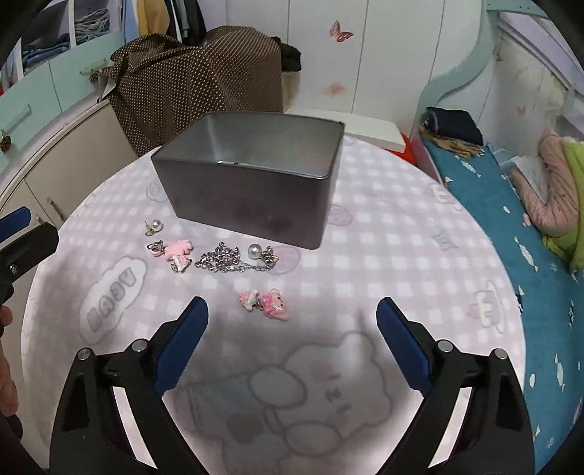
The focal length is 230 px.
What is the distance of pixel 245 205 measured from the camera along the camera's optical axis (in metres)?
0.158

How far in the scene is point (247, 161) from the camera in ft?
0.785

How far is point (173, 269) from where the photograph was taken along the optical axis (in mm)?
162

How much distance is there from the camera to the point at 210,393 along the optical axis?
109 mm

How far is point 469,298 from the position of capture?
143 mm

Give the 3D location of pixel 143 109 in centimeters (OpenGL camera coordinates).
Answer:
(-51.1, 44.5, -55.8)

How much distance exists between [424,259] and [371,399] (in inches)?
4.80

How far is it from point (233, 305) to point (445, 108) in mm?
1411

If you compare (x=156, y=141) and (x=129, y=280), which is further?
(x=156, y=141)

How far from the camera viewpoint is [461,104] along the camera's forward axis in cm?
83.7

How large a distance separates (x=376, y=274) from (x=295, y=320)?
7.0cm

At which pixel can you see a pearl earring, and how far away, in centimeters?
(155, 225), 18.5 centimeters

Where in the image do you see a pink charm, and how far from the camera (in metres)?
(178,252), 0.169 metres

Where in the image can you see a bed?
(511,205)

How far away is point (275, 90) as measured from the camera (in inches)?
30.66

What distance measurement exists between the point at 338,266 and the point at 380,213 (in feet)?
0.244

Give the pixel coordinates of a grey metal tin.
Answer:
(252, 197)

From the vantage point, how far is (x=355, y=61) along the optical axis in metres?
0.888

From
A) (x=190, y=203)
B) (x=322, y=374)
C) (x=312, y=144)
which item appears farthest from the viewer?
(x=312, y=144)

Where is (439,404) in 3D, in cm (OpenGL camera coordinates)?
(3.9, -4.4, -3.7)

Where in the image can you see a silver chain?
(221, 261)

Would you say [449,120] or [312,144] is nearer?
[312,144]
